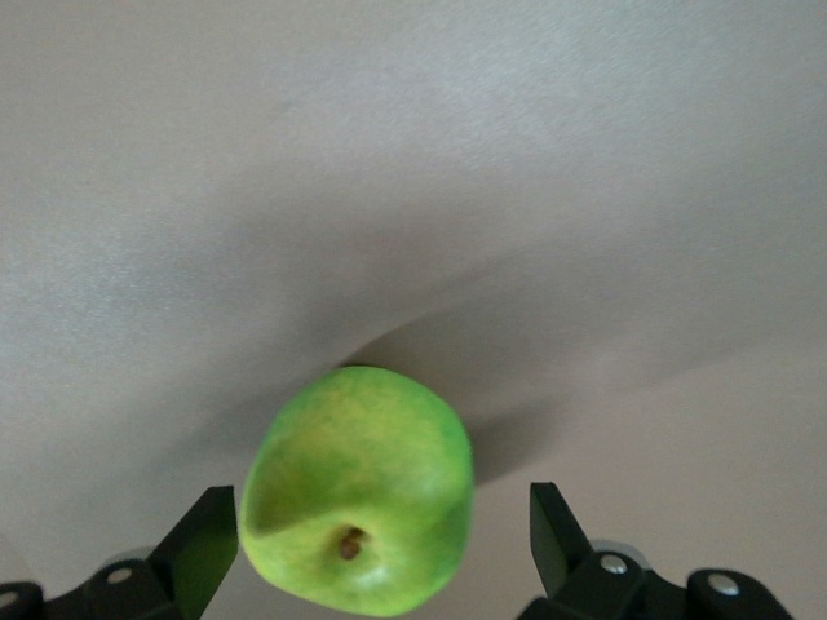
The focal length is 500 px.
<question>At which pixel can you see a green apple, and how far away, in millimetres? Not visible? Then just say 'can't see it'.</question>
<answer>359,488, 143 millimeters</answer>
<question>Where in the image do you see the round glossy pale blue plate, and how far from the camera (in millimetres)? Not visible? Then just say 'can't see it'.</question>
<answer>can't see it</answer>
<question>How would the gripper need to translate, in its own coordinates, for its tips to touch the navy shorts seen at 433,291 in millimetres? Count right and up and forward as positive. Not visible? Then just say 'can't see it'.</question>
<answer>can't see it</answer>
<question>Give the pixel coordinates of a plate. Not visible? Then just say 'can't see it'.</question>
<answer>can't see it</answer>
